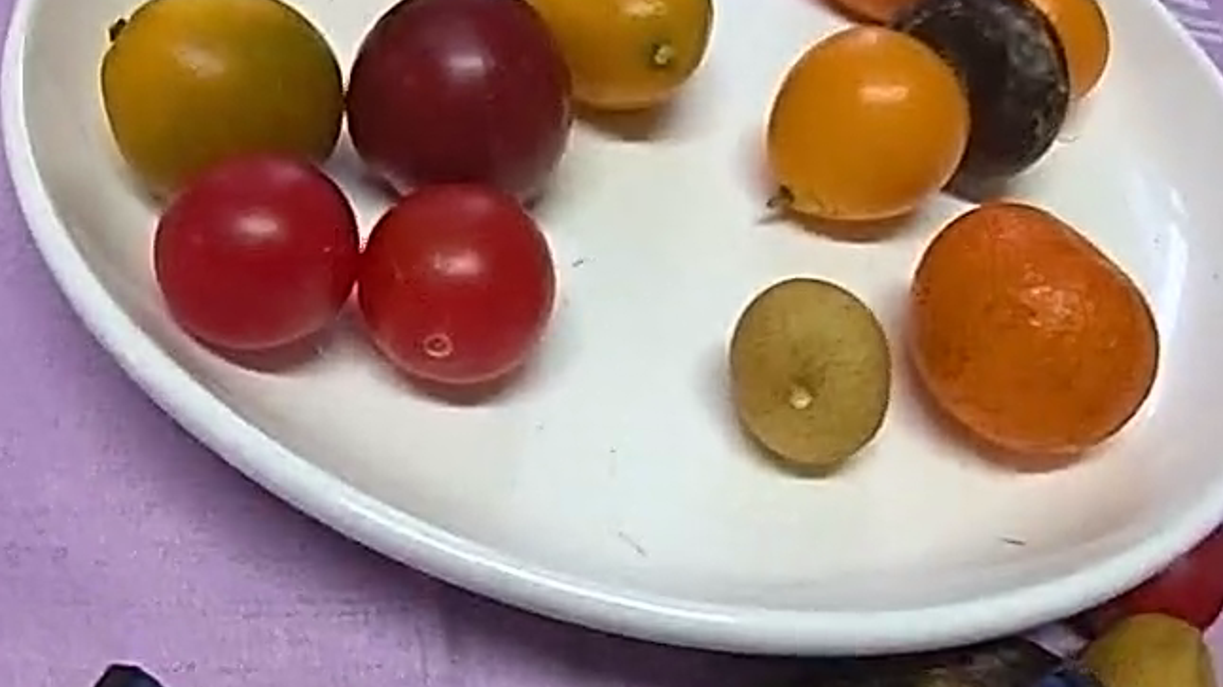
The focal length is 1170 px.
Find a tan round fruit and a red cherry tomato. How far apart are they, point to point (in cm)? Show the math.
Tan round fruit: pixel (807, 352), depth ~ 17.0 cm
Red cherry tomato: pixel (449, 267), depth ~ 16.5 cm
Difference in the image plane ~ 5.3 cm
Depth difference = 17.0 - 16.5 = 0.5 cm
Distance = sqrt(difference in the image plane**2 + depth difference**2) = sqrt(5.3**2 + 0.5**2) = 5.3 cm
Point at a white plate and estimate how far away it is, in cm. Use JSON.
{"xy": [608, 489], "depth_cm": 17.4}
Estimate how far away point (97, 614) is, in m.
0.15
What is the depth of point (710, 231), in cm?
21.5
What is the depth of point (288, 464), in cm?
13.5
